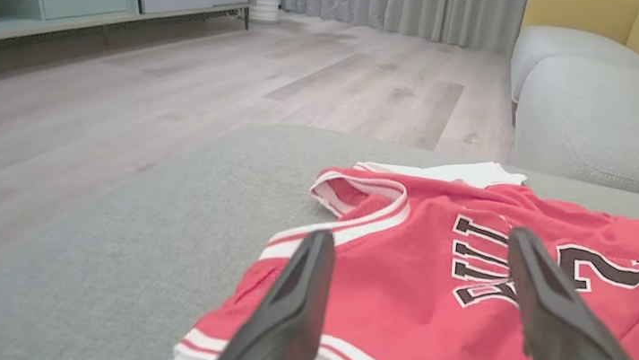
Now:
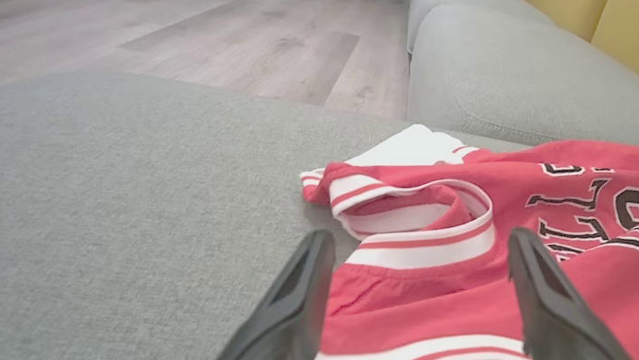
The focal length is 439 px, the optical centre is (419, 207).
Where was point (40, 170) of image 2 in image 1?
[285, 201]
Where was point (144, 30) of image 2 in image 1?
[281, 81]
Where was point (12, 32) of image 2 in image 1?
[180, 83]
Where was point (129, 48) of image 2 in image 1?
[270, 98]
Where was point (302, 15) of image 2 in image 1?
[412, 67]
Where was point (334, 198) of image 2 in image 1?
hidden
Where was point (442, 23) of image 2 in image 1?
[552, 76]
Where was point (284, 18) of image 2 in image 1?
[396, 70]
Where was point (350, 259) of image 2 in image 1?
hidden
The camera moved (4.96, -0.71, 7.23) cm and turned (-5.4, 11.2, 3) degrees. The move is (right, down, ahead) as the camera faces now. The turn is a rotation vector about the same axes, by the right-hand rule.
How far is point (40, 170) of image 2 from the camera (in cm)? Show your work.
Same point in image 1: (285, 201)
Lens distortion: too large to triangulate
Depth by eye ≈ 25.5 cm
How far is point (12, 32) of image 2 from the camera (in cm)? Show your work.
Same point in image 1: (180, 83)
Lens distortion: too large to triangulate
Depth by eye ≈ 136.2 cm
